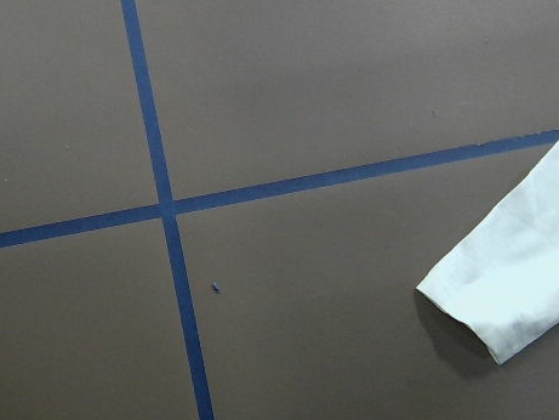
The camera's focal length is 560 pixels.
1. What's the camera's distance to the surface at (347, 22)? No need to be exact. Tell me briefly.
That's 424 mm.
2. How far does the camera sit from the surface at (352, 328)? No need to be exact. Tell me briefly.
Looks like 393 mm.
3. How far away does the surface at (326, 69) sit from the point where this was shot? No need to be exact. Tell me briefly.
Depth: 417 mm.
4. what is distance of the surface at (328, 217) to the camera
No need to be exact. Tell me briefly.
402 mm, roughly.
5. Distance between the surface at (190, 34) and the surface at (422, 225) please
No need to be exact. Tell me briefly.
Best guess: 215 mm.
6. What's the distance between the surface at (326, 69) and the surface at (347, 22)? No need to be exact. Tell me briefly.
About 40 mm apart.
